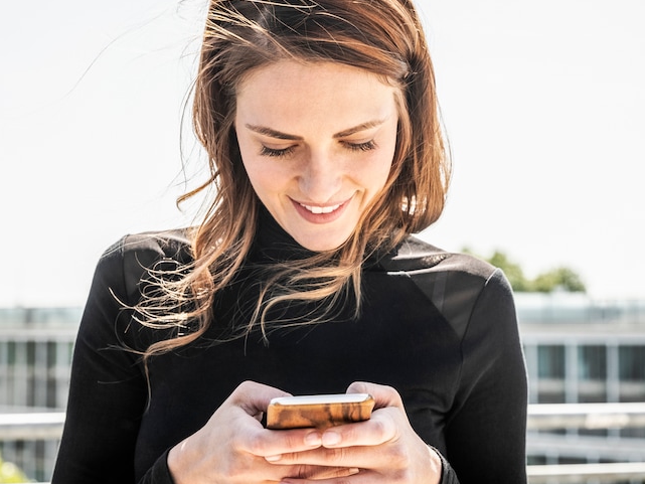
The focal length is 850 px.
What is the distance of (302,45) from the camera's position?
3.48 ft

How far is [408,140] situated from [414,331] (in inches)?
10.8

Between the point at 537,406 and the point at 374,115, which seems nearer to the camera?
the point at 374,115

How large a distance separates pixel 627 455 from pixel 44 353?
20.7 meters

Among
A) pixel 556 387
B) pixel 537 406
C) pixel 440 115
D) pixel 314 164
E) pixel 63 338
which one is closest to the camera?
pixel 314 164

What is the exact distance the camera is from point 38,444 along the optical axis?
32529 mm

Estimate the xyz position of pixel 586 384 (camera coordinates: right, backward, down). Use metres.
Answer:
(7.25, -22.97, 3.93)

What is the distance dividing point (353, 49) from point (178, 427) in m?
0.54

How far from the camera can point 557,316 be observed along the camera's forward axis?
968 inches

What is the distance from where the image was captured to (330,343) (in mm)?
1192

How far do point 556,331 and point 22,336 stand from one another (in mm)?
20011

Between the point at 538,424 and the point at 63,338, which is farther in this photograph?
the point at 63,338

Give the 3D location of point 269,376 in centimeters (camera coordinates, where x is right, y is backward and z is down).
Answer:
(-7, -118, 19)

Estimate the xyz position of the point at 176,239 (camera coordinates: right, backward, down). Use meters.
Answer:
(-0.22, -1.27, 0.00)

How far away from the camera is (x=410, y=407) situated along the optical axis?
1.14 m

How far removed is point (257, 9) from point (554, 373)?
23.4 metres

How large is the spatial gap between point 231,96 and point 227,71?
1.5 inches

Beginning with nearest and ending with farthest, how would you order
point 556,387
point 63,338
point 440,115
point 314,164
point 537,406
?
point 314,164, point 440,115, point 537,406, point 556,387, point 63,338

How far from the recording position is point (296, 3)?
1.12 meters

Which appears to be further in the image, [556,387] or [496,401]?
[556,387]

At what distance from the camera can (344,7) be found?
1.09 m

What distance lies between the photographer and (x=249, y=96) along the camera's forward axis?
1.11 metres

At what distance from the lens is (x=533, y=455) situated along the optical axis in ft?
77.1
